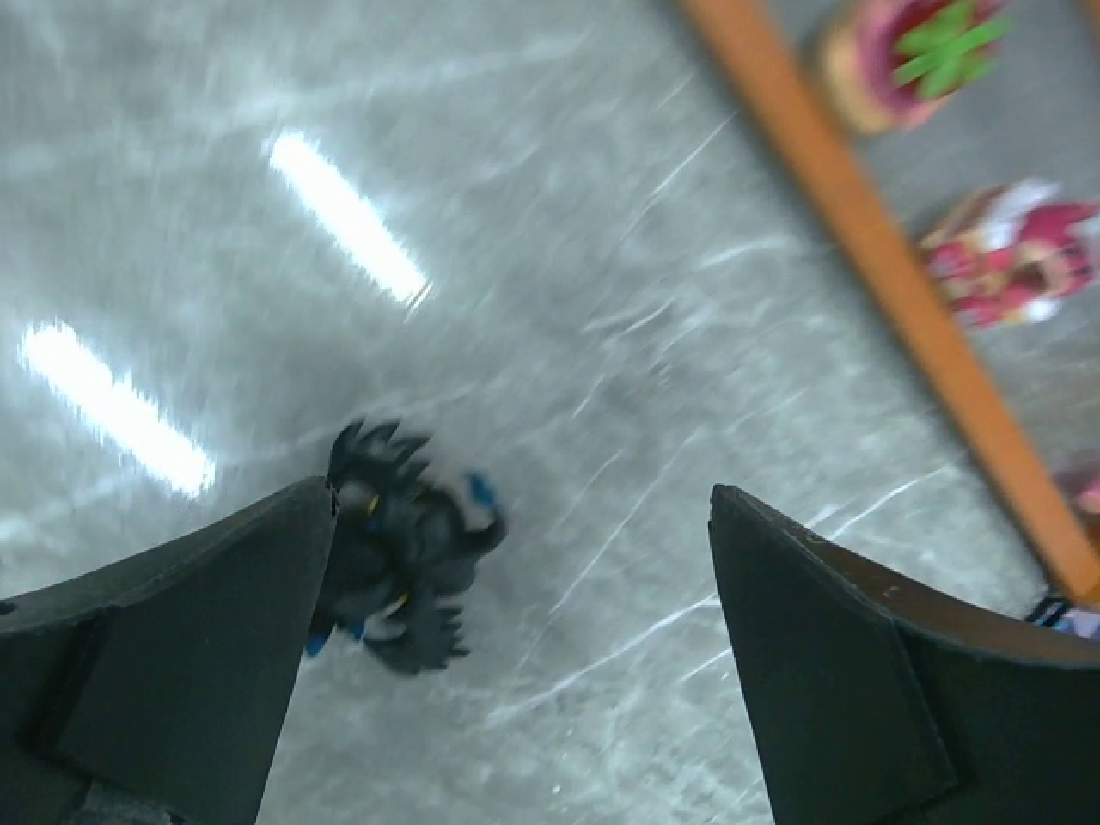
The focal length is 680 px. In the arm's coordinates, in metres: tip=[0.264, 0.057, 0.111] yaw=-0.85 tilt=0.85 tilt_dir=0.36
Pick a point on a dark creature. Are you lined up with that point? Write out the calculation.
Dark creature: at (409, 542)
Going straight down, the gripper lands at: (429, 437)
Gap right in the picture ≈ -0.013 m
Gap up in the picture ≈ -0.028 m
Picture right, in the arm's axes = (cos(yaw), sin(yaw)) = (cos(-0.85), sin(-0.85)) = (0.660, -0.751)
Picture up, in the arm's axes = (-sin(yaw), cos(yaw)) = (0.751, 0.660)
Move = gap right × picture right + gap up × picture up = -0.013 × (0.660, -0.751) + (-0.028) × (0.751, 0.660) = (-0.030, -0.009) m
New position = tip + move = (0.264, 0.057) + (-0.030, -0.009) = (0.234, 0.048) m
Length of the move = √((-0.030)² + (-0.009)²) = 0.031 m
Lined up (within 0.02 m)? 0.031 ≥ 0.02, so no
